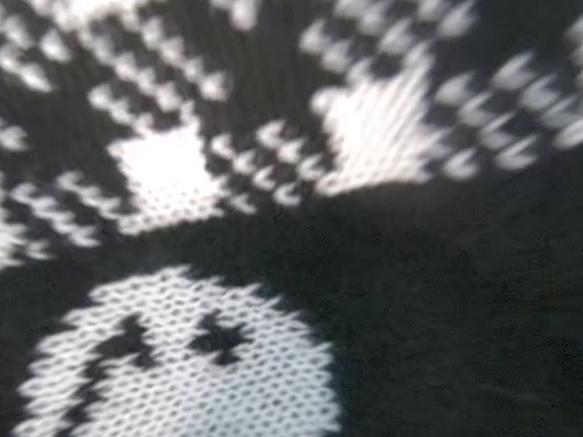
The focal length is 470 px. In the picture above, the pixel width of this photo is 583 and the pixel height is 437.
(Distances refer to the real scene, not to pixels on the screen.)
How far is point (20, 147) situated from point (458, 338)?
0.105m

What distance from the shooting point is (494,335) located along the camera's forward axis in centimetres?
11.7

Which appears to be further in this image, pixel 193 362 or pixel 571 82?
pixel 571 82

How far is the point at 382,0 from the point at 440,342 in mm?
70

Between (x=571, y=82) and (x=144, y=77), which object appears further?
(x=571, y=82)

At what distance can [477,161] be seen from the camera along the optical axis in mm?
121

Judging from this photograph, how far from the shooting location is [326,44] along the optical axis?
0.108 meters

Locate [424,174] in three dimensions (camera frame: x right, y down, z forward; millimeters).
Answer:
(29, -8, 119)

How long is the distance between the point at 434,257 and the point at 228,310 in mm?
50

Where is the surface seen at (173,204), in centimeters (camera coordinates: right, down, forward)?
(-2.7, -0.3, 10.4)

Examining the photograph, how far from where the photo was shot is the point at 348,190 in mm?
116

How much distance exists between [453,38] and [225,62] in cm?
4.9

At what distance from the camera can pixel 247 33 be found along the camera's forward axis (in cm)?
10.3

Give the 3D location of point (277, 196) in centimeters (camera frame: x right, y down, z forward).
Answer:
(-0.4, -0.4, 11.1)

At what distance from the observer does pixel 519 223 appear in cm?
12.3

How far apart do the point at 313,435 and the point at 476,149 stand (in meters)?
0.071

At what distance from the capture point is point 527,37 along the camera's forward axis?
118 millimetres

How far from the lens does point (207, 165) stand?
0.347 ft

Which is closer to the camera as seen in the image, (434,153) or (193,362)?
(193,362)

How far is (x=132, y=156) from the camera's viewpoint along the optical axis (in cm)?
10.1
